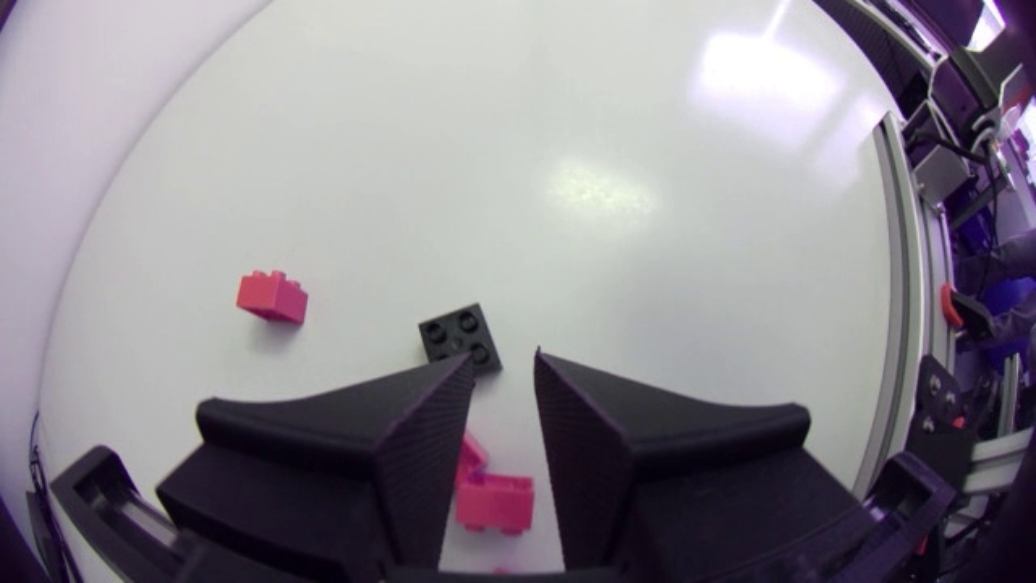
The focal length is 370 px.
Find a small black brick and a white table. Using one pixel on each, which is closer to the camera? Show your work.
Small black brick: pixel (462, 337), depth ≈ 16.6 cm
White table: pixel (649, 193), depth ≈ 20.8 cm
Compare the depths: 16.6 < 20.8
Closer: small black brick
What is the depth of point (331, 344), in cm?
18.9
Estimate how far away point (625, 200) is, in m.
0.208
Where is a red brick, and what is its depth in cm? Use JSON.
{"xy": [272, 298], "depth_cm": 16.8}
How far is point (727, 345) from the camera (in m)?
0.170
